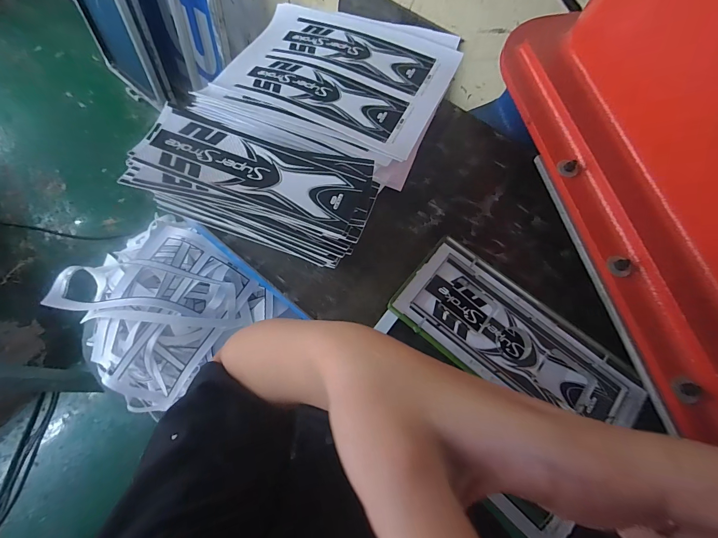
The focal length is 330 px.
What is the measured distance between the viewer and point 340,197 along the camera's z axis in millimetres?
389

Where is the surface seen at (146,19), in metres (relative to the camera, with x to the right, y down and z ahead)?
(-1.004, -1.181, 1.556)

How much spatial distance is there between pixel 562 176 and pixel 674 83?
149mm

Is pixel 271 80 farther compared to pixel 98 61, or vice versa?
pixel 98 61

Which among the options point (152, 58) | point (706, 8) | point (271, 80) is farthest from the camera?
point (152, 58)

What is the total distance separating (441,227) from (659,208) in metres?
0.27

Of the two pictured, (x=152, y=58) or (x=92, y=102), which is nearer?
(x=152, y=58)

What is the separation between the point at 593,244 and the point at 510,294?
12.0cm

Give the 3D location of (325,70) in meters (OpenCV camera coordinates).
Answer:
(-0.054, -0.319, 0.529)

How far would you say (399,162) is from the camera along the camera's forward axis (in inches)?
19.04

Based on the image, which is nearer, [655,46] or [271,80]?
[655,46]

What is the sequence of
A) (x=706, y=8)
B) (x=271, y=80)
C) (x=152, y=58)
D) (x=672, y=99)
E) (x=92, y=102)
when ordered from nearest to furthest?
(x=706, y=8) → (x=672, y=99) → (x=271, y=80) → (x=152, y=58) → (x=92, y=102)

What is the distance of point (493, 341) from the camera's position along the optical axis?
42.5cm

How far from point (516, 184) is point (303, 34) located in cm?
44.8

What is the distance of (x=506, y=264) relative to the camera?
18.87 inches

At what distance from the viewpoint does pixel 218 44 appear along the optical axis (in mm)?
1440

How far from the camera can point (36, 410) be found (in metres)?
1.35

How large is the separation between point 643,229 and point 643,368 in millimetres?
182

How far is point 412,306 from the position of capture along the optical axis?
435 mm

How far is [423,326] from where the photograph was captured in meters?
0.43

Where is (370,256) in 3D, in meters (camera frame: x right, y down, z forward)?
(0.017, -0.018, 0.475)

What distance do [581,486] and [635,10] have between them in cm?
59.3

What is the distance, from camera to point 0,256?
5.032 feet
